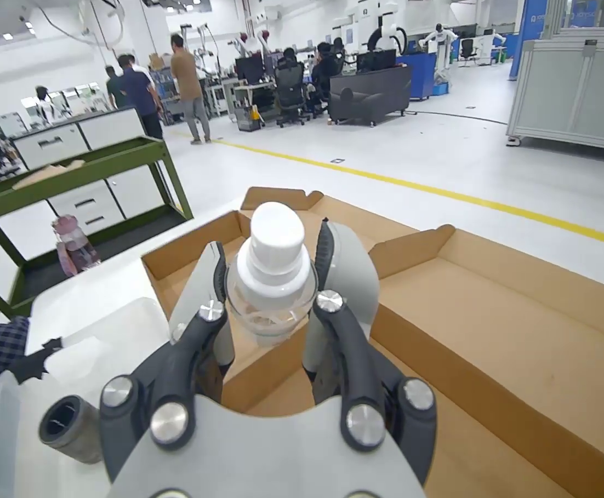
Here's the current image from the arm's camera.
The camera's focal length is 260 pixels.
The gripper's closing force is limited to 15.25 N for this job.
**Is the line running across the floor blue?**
No, it's yellow.

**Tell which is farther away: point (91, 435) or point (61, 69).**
point (61, 69)

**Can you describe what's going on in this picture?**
A gripper holds a clear bottle with a white top over open cardboard boxes, with people and workstations in a large bright room behind.

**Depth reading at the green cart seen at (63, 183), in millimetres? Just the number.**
643

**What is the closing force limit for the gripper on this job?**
The closing force is limited to 15.25 N.

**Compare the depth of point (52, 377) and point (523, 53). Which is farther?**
point (523, 53)

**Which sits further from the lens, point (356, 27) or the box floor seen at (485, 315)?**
point (356, 27)

